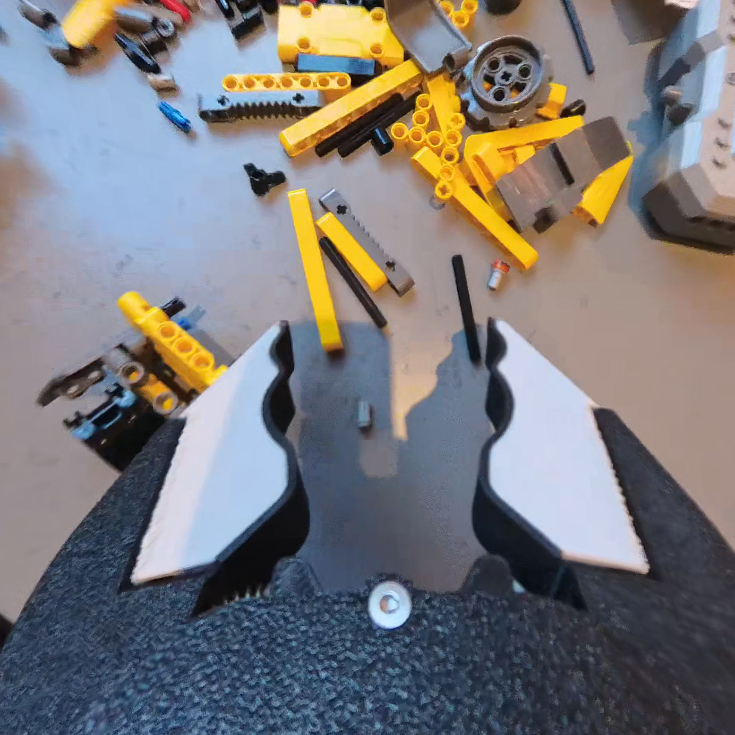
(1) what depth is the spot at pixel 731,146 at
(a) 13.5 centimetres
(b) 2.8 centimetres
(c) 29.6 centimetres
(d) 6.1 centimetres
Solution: (a)
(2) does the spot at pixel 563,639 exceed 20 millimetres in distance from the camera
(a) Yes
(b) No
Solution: (a)
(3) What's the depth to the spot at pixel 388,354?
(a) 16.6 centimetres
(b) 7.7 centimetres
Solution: (a)
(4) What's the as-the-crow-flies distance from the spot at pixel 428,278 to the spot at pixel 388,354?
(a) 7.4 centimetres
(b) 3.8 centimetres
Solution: (b)
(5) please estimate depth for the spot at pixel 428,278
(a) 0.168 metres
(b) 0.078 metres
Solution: (a)
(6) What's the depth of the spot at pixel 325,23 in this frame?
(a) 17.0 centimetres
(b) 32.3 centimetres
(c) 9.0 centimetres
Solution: (a)
